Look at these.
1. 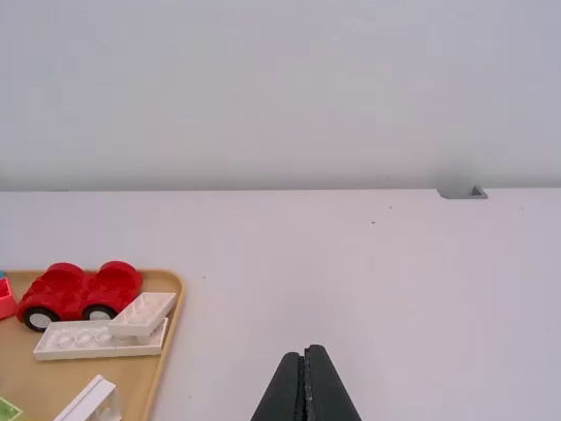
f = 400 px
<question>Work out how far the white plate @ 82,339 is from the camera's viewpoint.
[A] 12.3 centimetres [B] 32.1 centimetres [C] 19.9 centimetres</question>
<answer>[B] 32.1 centimetres</answer>
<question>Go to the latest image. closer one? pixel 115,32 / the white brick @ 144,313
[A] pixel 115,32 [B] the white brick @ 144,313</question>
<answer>[B] the white brick @ 144,313</answer>
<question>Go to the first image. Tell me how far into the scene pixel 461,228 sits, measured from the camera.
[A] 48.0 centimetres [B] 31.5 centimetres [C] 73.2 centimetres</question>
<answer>[A] 48.0 centimetres</answer>
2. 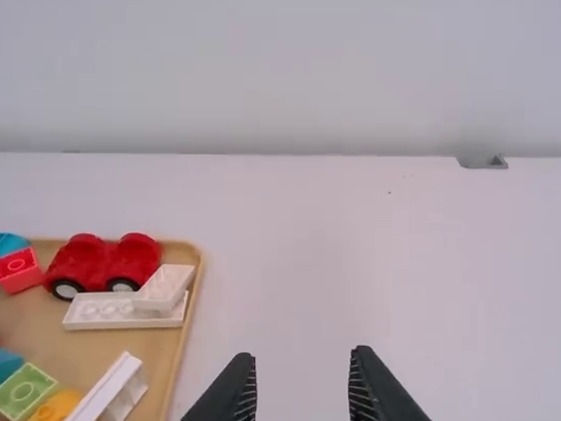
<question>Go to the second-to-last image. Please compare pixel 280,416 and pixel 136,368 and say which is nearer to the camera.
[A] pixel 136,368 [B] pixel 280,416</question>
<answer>[B] pixel 280,416</answer>
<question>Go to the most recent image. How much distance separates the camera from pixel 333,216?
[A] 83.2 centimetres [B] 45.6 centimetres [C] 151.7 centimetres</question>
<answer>[B] 45.6 centimetres</answer>
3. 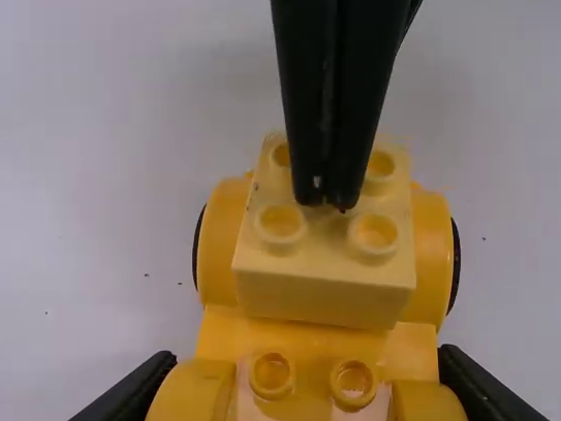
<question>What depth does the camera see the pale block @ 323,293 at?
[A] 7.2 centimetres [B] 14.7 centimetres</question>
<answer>[A] 7.2 centimetres</answer>
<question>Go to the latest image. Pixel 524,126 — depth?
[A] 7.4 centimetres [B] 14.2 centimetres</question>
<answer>[B] 14.2 centimetres</answer>
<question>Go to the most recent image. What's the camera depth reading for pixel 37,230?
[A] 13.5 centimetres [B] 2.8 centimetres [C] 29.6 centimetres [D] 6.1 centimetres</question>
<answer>[A] 13.5 centimetres</answer>
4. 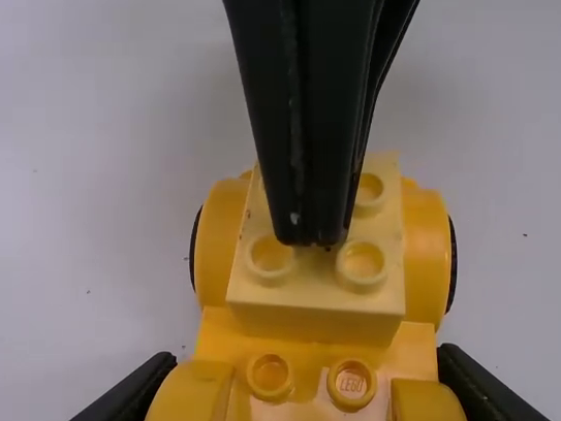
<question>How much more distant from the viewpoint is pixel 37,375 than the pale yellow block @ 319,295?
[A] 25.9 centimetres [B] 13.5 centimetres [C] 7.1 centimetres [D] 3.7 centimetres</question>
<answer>[D] 3.7 centimetres</answer>
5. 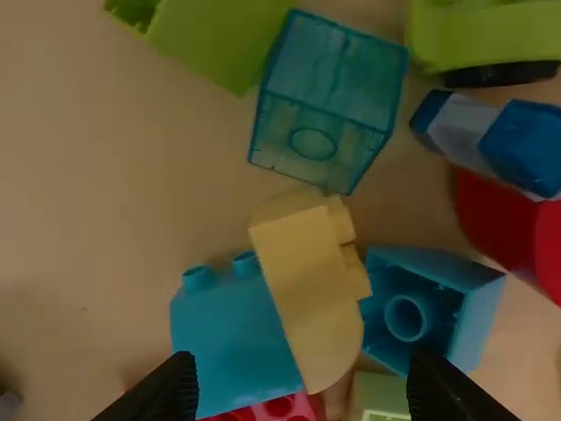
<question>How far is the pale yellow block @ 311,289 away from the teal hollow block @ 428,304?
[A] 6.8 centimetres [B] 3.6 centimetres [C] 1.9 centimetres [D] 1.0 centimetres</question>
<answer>[B] 3.6 centimetres</answer>
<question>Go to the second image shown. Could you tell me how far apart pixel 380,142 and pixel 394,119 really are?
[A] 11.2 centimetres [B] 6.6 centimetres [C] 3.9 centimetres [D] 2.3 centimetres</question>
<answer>[C] 3.9 centimetres</answer>
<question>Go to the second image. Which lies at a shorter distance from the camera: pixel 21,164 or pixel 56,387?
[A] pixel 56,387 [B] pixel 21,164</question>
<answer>[A] pixel 56,387</answer>
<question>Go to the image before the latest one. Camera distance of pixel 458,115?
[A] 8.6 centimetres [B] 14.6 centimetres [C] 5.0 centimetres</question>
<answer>[B] 14.6 centimetres</answer>
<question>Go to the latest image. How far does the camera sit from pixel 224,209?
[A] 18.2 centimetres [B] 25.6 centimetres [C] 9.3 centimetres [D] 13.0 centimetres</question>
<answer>[D] 13.0 centimetres</answer>
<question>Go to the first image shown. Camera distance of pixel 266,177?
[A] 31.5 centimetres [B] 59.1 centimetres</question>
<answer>[B] 59.1 centimetres</answer>
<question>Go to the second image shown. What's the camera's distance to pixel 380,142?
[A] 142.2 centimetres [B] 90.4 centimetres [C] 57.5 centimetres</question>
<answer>[C] 57.5 centimetres</answer>
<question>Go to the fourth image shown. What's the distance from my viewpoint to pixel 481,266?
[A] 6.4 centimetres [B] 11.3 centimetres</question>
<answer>[B] 11.3 centimetres</answer>
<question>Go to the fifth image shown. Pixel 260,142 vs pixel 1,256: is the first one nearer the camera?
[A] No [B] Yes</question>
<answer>[B] Yes</answer>
